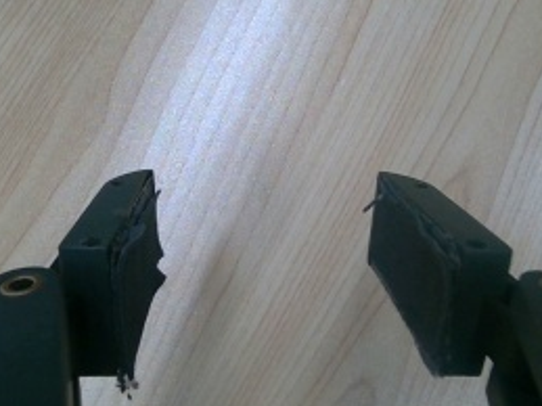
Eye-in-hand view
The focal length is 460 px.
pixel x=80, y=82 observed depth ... 16.5 cm.
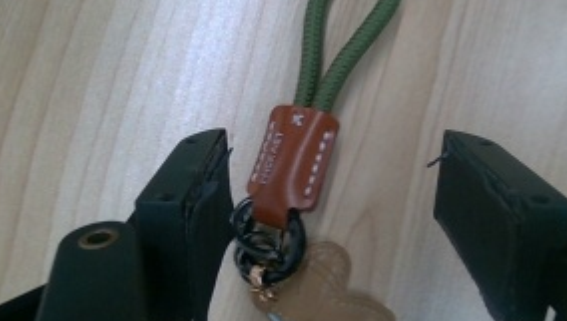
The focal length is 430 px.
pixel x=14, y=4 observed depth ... 16.0 cm.
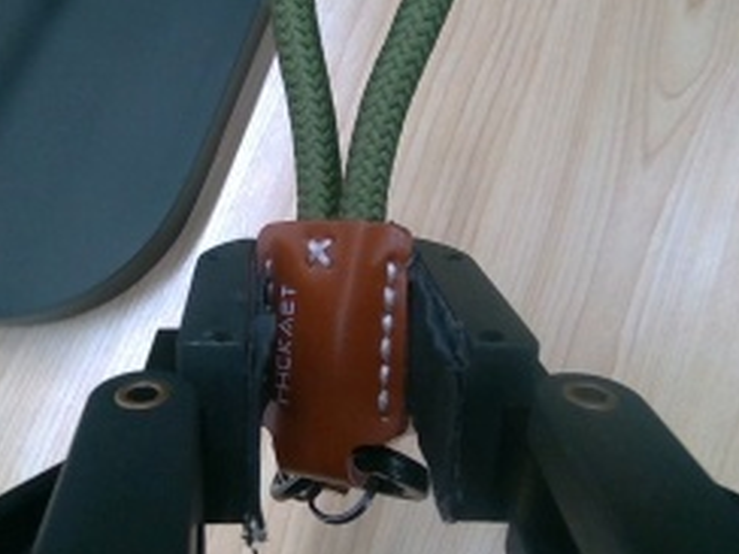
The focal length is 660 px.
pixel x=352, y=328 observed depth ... 9.5 cm.
